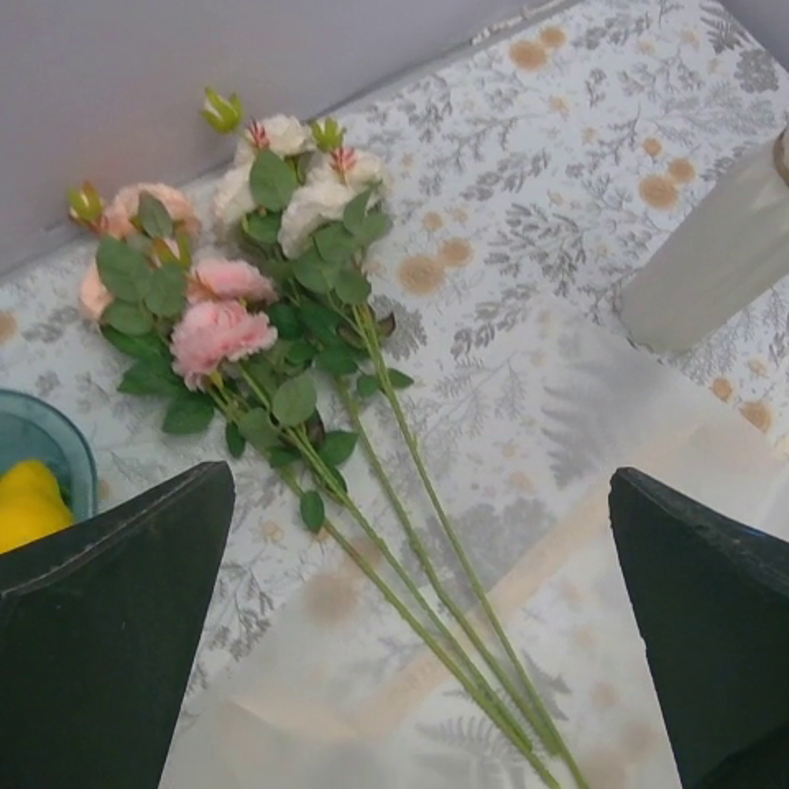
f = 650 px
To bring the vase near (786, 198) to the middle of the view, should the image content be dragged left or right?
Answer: left
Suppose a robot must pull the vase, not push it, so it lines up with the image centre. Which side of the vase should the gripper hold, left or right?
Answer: left
